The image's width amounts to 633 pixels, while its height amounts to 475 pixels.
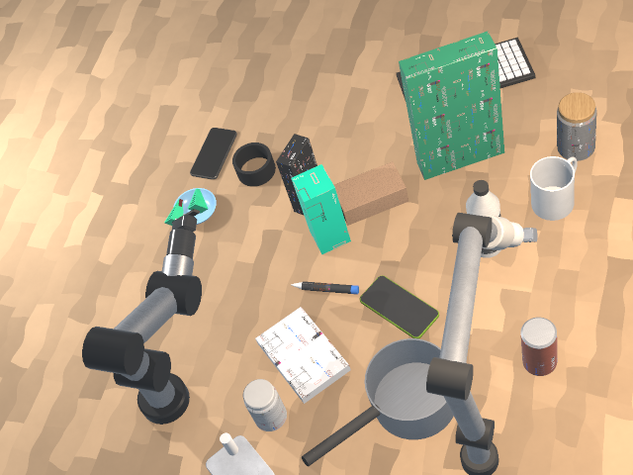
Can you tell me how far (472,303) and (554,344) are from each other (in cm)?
36.4

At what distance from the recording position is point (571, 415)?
78.51 inches

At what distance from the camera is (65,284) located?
2389mm

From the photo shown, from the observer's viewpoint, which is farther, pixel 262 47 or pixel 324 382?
pixel 262 47

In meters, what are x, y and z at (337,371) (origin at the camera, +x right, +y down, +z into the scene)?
(0.042, 0.266, 2.109)

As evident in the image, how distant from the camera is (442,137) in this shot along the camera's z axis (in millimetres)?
2257

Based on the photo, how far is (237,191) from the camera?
2.443m

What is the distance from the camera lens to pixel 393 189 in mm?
2296

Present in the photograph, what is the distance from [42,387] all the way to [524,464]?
3.320 feet

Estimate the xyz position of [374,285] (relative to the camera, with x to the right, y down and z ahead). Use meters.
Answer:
(0.121, 0.100, 2.224)

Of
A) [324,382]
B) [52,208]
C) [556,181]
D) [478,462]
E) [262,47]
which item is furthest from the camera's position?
[262,47]

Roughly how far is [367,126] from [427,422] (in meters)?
0.794

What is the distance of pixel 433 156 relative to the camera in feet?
7.551

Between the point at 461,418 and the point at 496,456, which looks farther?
the point at 496,456

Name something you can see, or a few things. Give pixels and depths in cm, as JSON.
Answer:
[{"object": "jar", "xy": [576, 126], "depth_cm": 220.8}]

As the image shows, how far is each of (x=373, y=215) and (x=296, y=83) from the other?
1.488 ft

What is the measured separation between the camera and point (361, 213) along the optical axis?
231.1 centimetres

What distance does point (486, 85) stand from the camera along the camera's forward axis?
2164 millimetres
